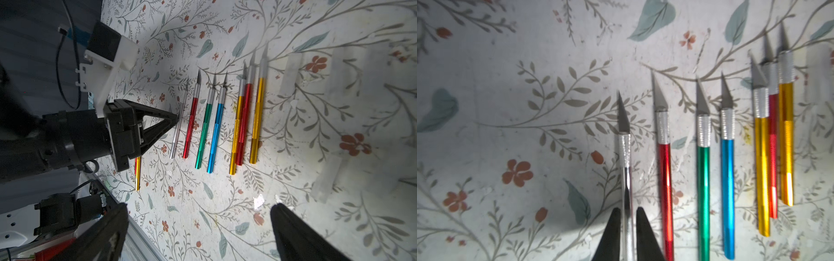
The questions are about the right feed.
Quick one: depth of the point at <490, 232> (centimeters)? approximately 9.5 cm
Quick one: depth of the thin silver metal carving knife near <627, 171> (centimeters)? approximately 10.4 cm
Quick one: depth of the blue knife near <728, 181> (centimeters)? approximately 11.3 cm
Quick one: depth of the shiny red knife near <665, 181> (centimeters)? approximately 10.4 cm
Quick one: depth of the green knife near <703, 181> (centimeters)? approximately 10.9 cm
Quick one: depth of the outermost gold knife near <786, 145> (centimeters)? approximately 11.8 cm
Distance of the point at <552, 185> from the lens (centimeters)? approximately 9.7 cm
